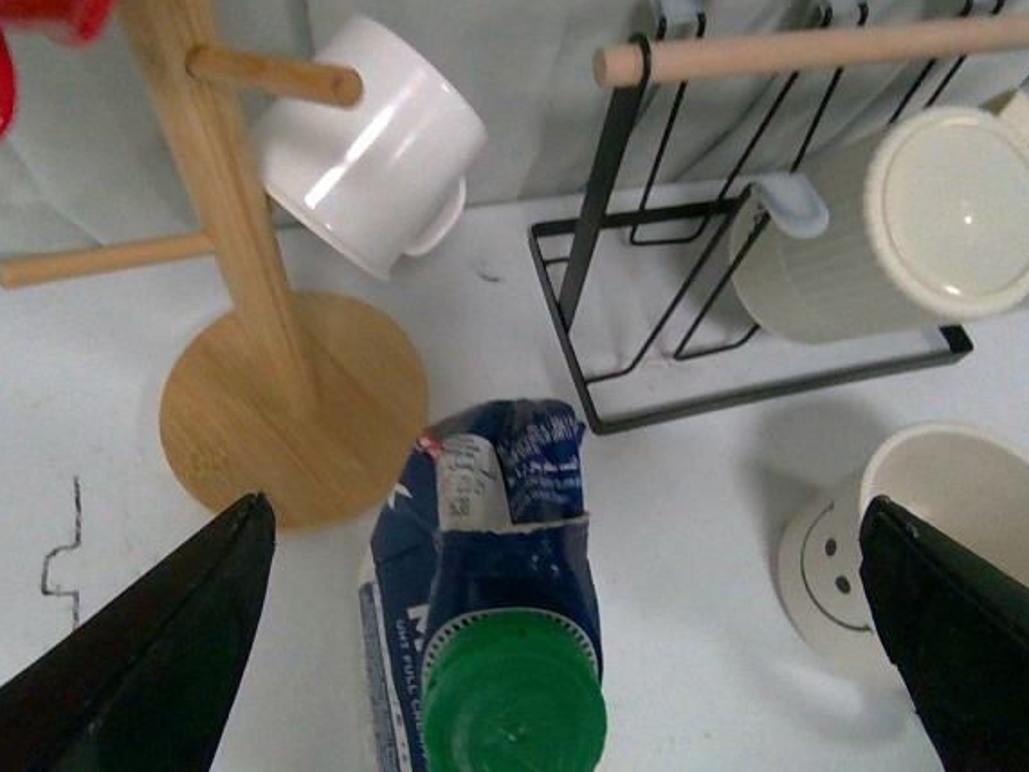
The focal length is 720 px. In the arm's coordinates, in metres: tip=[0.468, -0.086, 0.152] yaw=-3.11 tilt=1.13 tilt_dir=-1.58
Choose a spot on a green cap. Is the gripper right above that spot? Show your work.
Green cap: pixel (518, 709)
Spot straight below the gripper: (528, 557)
Error right in the picture ≈ -0.001 m
Error up in the picture ≈ -0.022 m
Picture right, in the arm's axes = (cos(yaw), sin(yaw)) = (cos(-3.11), sin(-3.11)) = (-1.000, -0.032)
Picture up, in the arm's axes = (-sin(yaw), cos(yaw)) = (0.032, -1.000)
Move = error right × picture right + error up × picture up = -0.001 × (-1.000, -0.032) + (-0.022) × (0.032, -1.000) = (0.000, 0.022) m
Target = tip + move = (0.468, -0.086) + (0.000, 0.022) = (0.468, -0.064) m
Distance to move = √(0.000² + 0.022²) = 0.022 m
Lined up (within 0.02 m)? 0.022 ≥ 0.02, so no
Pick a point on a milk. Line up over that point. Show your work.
Milk: pixel (491, 601)
Spot straight below the gripper: (528, 557)
Error right in the picture ≈ -0.006 m
Error up in the picture ≈ -0.007 m
Picture right, in the arm's axes = (cos(yaw), sin(yaw)) = (cos(-3.11), sin(-3.11)) = (-1.000, -0.032)
Picture up, in the arm's axes = (-sin(yaw), cos(yaw)) = (0.032, -1.000)
Move = error right × picture right + error up × picture up = -0.006 × (-1.000, -0.032) + (-0.007) × (0.032, -1.000) = (0.006, 0.007) m
Target = tip + move = (0.468, -0.086) + (0.006, 0.007) = (0.474, -0.079) m
Distance to move = √(0.006² + 0.007²) = 0.009 m
Already lined up (within 0.02 m)? 0.009 < 0.02, so yes
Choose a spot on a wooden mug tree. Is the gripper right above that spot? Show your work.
Wooden mug tree: pixel (280, 394)
Spot straight below the gripper: (528, 557)
Error right in the picture ≈ -0.084 m
Error up in the picture ≈ 0.126 m
Picture right, in the arm's axes = (cos(yaw), sin(yaw)) = (cos(-3.11), sin(-3.11)) = (-1.000, -0.032)
Picture up, in the arm's axes = (-sin(yaw), cos(yaw)) = (0.032, -1.000)
Move = error right × picture right + error up × picture up = -0.084 × (-1.000, -0.032) + 0.126 × (0.032, -1.000) = (0.088, -0.123) m
Target = tip + move = (0.468, -0.086) + (0.088, -0.123) = (0.556, -0.209) m
Distance to move = √(0.088² + (-0.123)²) = 0.151 m
Lined up (within 0.02 m)? 0.151 ≥ 0.02, so no
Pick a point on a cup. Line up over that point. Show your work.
Cup: pixel (975, 493)
Spot straight below the gripper: (528, 557)
Error right in the picture ≈ 0.212 m
Error up in the picture ≈ 0.082 m
Picture right, in the arm's axes = (cos(yaw), sin(yaw)) = (cos(-3.11), sin(-3.11)) = (-1.000, -0.032)
Picture up, in the arm's axes = (-sin(yaw), cos(yaw)) = (0.032, -1.000)
Move = error right × picture right + error up × picture up = 0.212 × (-1.000, -0.032) + 0.082 × (0.032, -1.000) = (-0.209, -0.089) m
Target = tip + move = (0.468, -0.086) + (-0.209, -0.089) = (0.259, -0.175) m
Distance to move = √((-0.209)² + (-0.089)²) = 0.227 m
Already lined up (within 0.02 m)? 0.227 ≥ 0.02, so no
